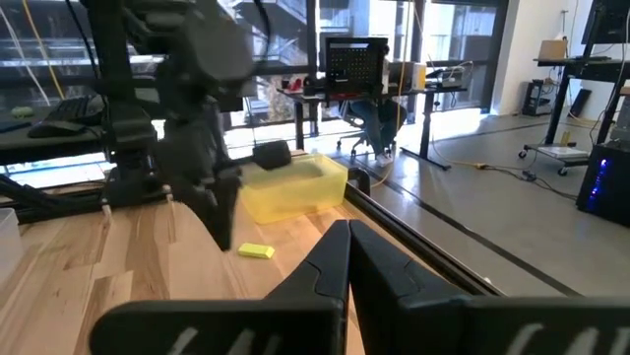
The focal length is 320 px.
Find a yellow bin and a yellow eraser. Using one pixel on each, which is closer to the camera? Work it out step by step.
Yellow bin: at (290, 187), depth ~ 53.2 cm
Yellow eraser: at (255, 250), depth ~ 45.6 cm
Depths: 45.6 < 53.2
Closer to the camera: yellow eraser
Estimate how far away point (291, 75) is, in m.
3.688
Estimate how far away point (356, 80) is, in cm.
233.5
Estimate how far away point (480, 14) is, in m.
4.534
